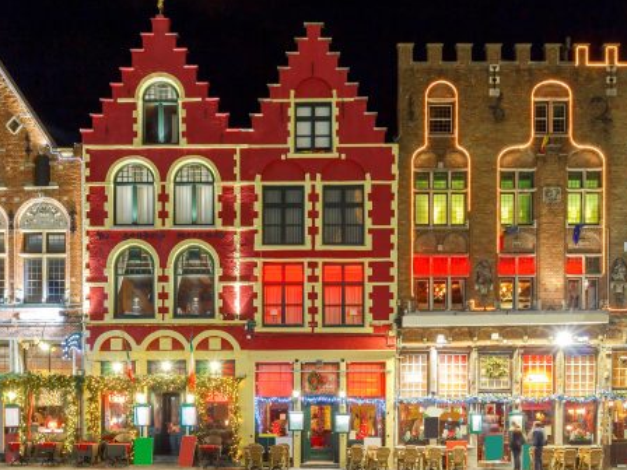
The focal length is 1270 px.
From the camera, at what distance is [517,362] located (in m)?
43.1

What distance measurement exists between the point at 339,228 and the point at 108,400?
32.0ft

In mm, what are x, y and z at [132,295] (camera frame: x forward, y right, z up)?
(43434, -6188, -2078)

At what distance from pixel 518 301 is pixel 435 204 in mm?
4341

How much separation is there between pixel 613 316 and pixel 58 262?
19.0 m

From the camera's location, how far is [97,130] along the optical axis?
43.2 m

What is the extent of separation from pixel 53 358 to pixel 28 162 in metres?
6.74

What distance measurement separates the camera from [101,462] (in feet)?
133

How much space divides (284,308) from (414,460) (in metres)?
7.42

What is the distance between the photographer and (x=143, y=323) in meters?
43.2

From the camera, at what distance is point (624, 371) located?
142 feet

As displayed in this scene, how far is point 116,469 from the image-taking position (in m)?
39.6

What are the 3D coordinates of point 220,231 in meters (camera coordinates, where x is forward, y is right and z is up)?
(43.17, -3.16, 0.12)

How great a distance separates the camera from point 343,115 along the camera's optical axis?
43234 mm

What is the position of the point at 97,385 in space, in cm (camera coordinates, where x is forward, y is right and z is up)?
(4213, -716, -498)

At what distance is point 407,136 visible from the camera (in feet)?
142

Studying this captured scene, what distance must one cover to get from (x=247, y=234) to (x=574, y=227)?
36.4ft

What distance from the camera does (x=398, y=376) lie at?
4319 centimetres
